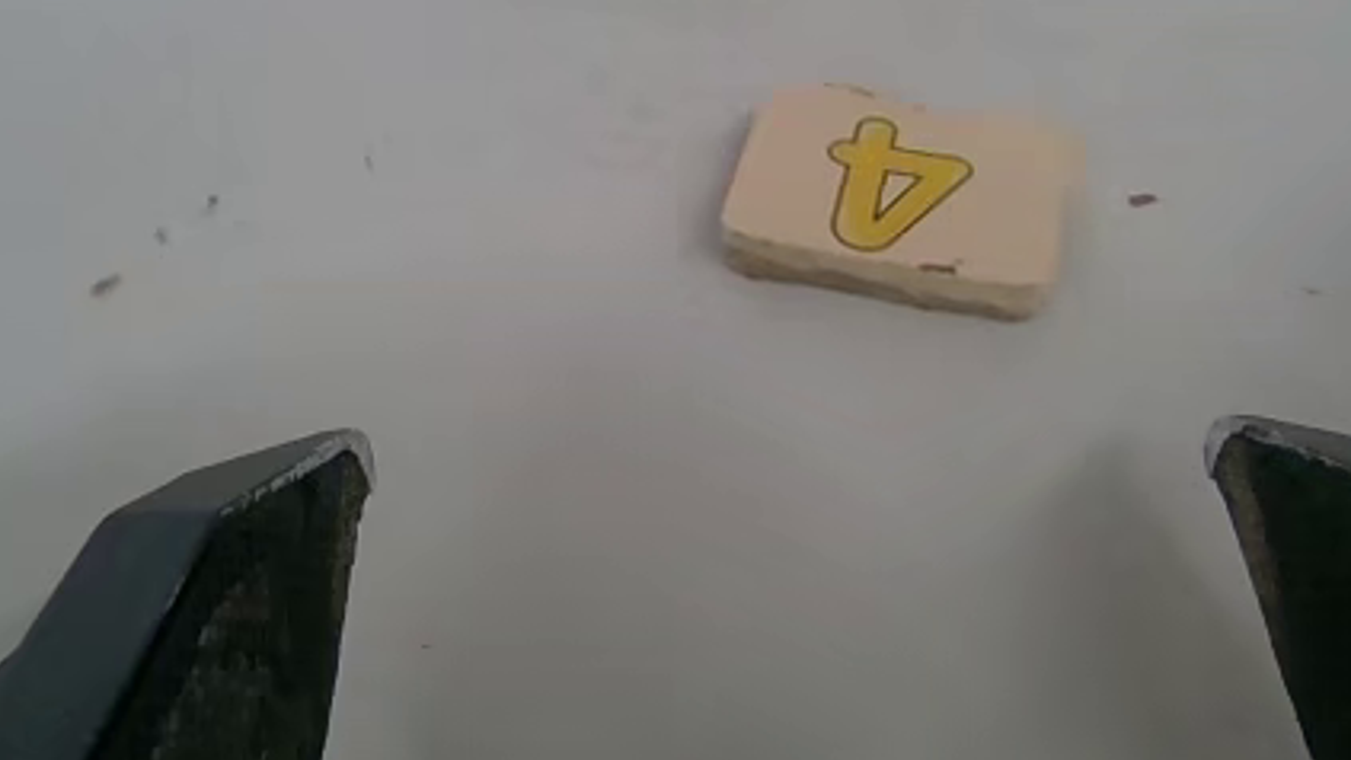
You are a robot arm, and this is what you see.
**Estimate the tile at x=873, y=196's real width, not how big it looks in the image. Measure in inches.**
~1.4 in

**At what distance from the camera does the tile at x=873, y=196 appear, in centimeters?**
~13.3 cm

